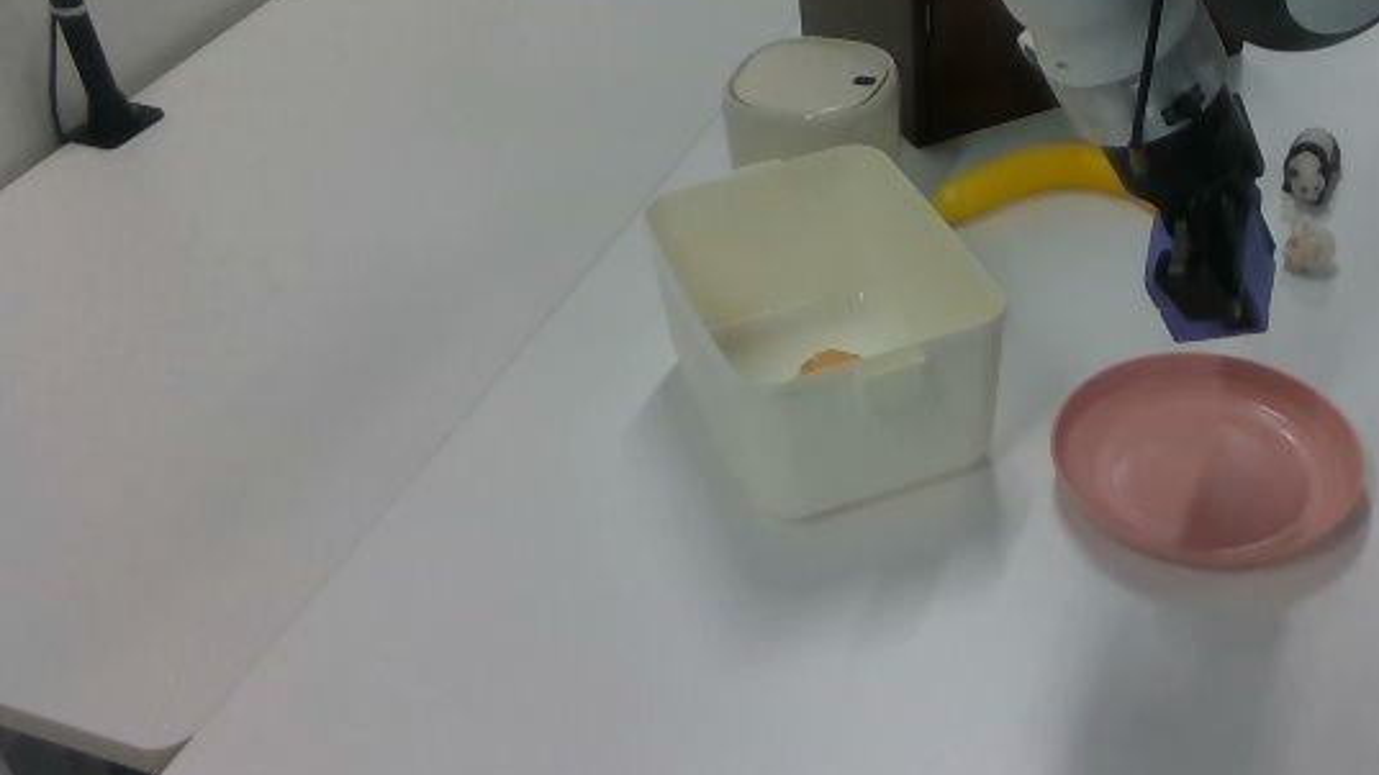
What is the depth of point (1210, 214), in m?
0.870
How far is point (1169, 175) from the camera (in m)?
0.835
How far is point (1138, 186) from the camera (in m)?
0.851
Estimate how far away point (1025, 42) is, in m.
0.871
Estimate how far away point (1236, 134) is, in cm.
84.0
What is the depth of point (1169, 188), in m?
0.842
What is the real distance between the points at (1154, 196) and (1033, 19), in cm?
14.2
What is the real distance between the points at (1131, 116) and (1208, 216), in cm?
10.2
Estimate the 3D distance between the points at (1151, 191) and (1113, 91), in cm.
8.5
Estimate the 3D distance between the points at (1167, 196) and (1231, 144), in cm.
4.3
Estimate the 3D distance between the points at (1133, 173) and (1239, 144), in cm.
5.9
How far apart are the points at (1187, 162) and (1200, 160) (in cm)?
0.8
